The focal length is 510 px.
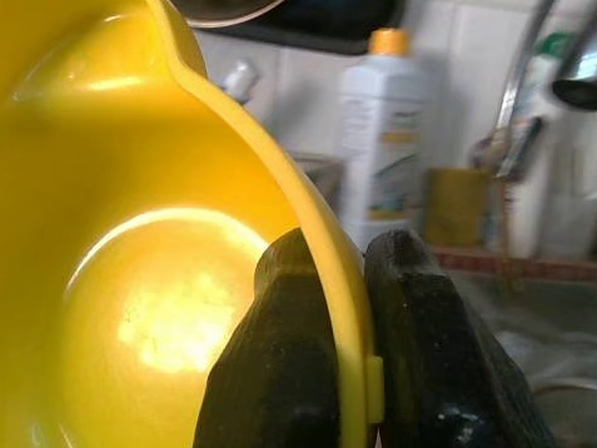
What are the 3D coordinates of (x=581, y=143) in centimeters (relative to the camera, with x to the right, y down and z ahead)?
(33.5, -9.6, 59.5)

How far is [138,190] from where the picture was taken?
0.143 metres

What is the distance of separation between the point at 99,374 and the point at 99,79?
0.080 m

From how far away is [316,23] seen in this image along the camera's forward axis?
20.33 inches

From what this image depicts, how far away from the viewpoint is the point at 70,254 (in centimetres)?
15.2

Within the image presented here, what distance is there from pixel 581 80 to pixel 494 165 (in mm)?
197

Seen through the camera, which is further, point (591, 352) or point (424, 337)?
point (591, 352)

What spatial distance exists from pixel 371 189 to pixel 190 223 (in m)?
0.380

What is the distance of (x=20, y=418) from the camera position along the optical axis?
145 mm

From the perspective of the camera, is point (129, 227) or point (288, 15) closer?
point (129, 227)

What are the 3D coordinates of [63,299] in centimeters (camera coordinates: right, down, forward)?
(-7.1, 2.3, 15.2)

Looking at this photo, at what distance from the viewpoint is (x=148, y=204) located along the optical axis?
0.144m

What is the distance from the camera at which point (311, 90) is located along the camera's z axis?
22.50 inches

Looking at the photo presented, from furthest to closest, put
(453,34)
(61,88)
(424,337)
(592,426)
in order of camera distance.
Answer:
(453,34)
(592,426)
(61,88)
(424,337)

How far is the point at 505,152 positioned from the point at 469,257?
0.394ft

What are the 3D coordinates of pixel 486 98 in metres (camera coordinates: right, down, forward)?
(0.215, -0.145, 0.580)

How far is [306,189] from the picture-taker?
0.226 ft

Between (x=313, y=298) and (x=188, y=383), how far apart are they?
75mm

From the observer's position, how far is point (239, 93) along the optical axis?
1.620ft

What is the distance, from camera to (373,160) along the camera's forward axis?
0.495 metres

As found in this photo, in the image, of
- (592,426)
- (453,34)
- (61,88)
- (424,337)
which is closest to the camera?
(424,337)

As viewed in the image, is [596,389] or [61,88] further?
[596,389]

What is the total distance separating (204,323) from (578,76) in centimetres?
34.5
